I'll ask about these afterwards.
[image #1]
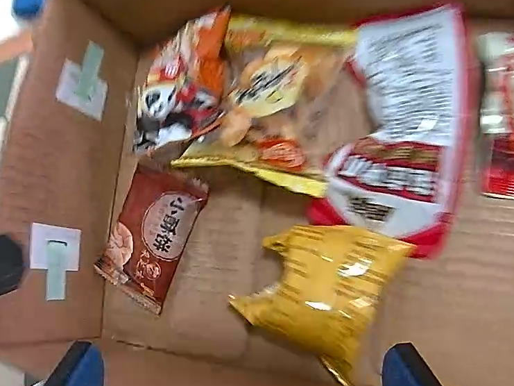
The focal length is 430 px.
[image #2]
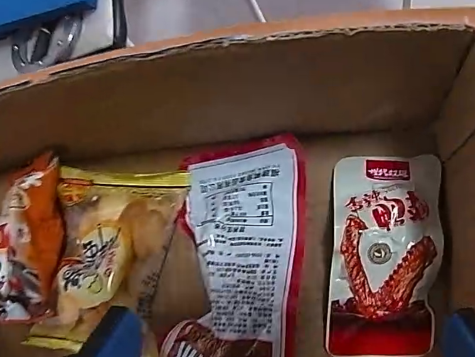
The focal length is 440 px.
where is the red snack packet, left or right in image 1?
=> left
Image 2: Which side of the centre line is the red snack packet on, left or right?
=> right
